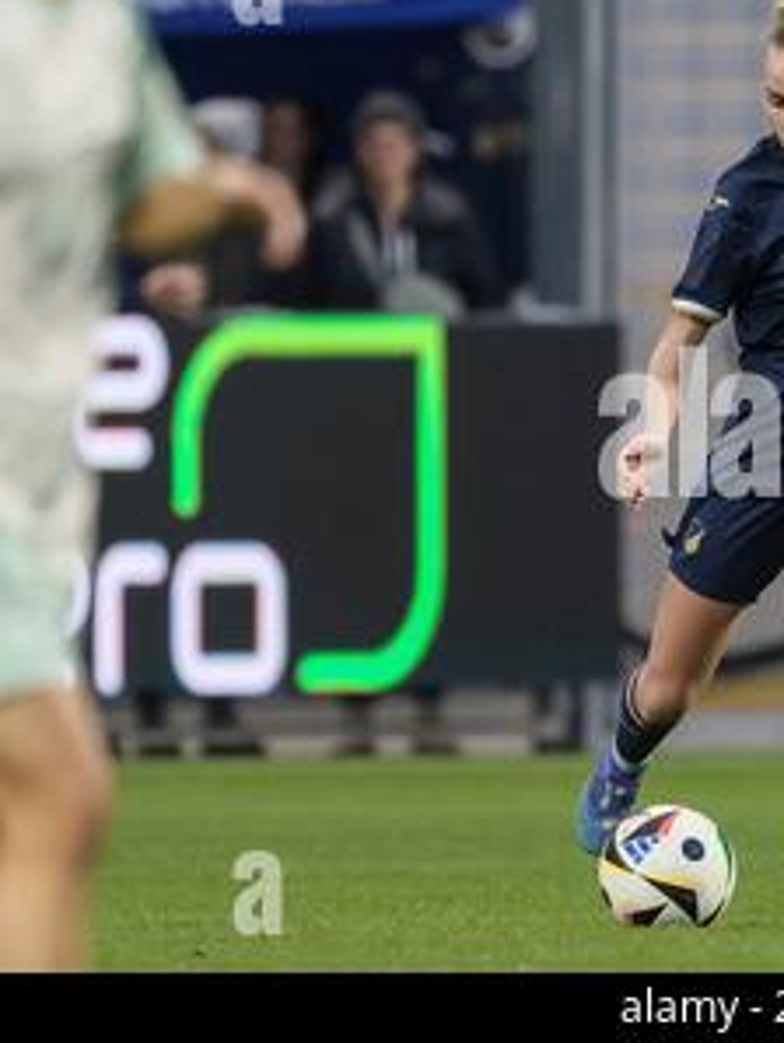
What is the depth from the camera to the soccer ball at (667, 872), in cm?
1082.0
